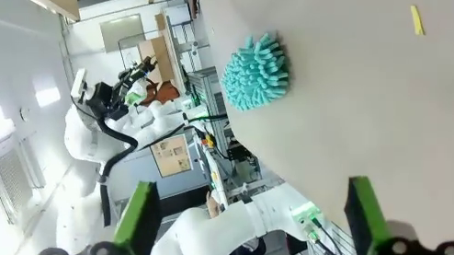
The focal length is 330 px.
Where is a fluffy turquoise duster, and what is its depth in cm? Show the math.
Position in the image: (255, 79)
Edge pixels: (244, 47), (266, 103)
Size in pixels = sqrt((266 - 244)^2 + (103 - 47)^2) = 60 px
Physical size ≈ 10.6 cm
Depth = focal length * physical size / size in pixels = 330 * 10.6 / 60 = 58.3 cm
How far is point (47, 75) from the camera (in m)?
4.162
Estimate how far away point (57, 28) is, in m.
5.101
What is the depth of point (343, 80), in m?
0.366
